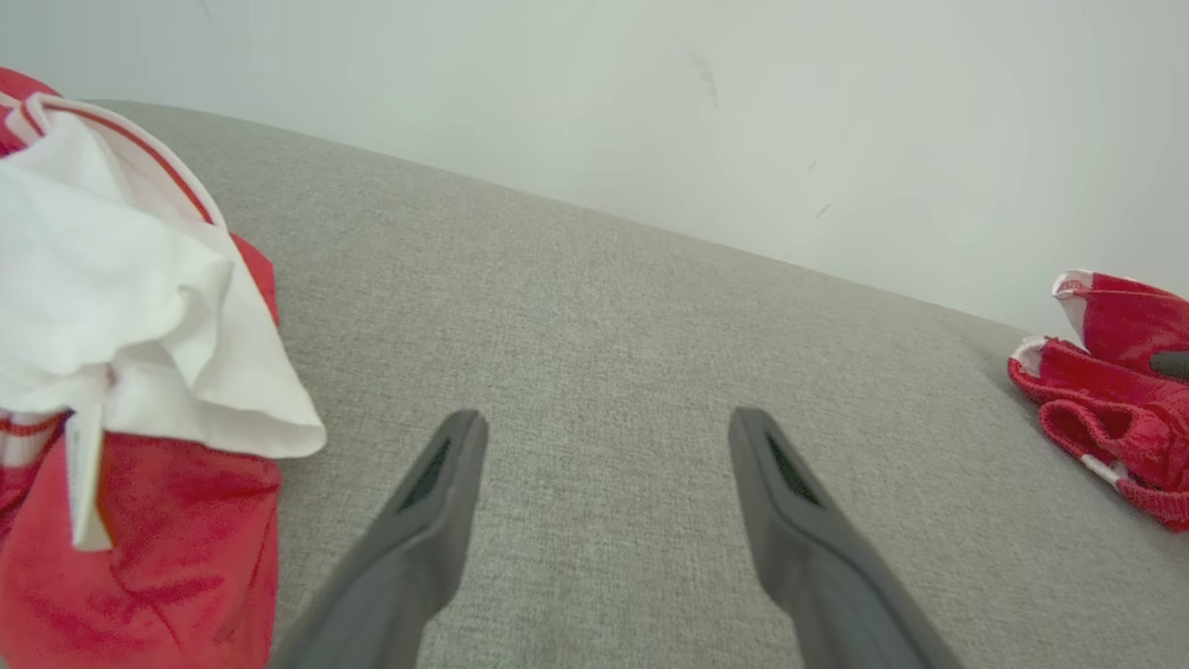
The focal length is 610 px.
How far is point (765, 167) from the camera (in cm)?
57.8
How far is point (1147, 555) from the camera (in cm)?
25.6
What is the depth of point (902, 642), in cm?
6.1
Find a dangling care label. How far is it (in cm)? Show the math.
Pixel: (84, 424)
Edges: (82, 406), (92, 551)
Size in the image = √((92 − 82)² + (551 − 406)²) = 145 px
Physical size ≈ 2.8 cm
Distance from the camera = focal length × physical size ÷ size in the image = 610 × 2.8 ÷ 145 = 11.8 cm
